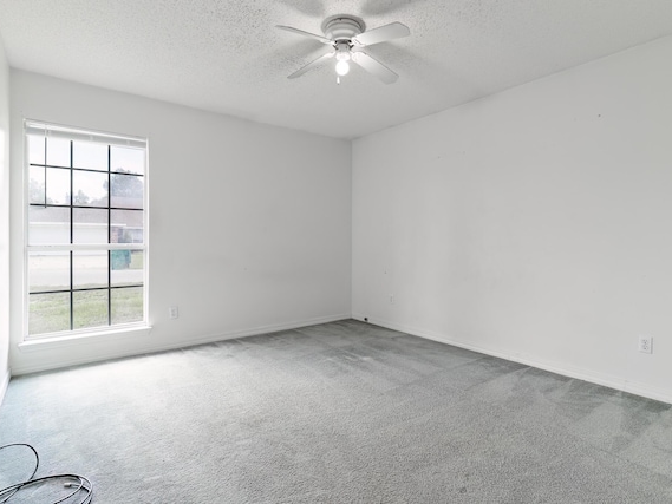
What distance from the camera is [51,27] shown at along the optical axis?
2.55 meters

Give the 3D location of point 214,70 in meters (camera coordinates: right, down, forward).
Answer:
(-0.99, -1.49, 3.13)

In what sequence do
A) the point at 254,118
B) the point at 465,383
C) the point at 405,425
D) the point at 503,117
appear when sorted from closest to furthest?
1. the point at 405,425
2. the point at 465,383
3. the point at 503,117
4. the point at 254,118

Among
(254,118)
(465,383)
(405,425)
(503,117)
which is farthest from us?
(254,118)

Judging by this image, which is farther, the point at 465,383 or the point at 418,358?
the point at 418,358

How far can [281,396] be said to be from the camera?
2779mm

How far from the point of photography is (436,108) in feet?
13.2

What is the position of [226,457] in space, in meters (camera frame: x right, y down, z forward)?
(-0.57, 1.08, 2.01)

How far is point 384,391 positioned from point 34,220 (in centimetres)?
328

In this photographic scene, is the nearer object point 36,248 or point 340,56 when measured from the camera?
point 340,56

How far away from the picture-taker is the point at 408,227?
4.56m

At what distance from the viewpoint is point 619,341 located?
9.27ft

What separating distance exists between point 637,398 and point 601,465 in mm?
1109

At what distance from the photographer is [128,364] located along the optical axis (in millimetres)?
3460

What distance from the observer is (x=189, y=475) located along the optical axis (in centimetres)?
186

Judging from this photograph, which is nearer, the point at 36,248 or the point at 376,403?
the point at 376,403

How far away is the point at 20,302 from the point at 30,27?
2083 mm

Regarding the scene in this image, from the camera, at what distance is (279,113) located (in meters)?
4.20

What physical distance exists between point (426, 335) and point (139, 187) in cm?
345

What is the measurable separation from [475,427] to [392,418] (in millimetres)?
500

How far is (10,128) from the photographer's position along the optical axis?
3.11 metres

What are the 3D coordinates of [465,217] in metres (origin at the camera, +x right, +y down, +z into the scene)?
(1.36, -0.36, 3.92)

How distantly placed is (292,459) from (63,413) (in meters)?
1.64
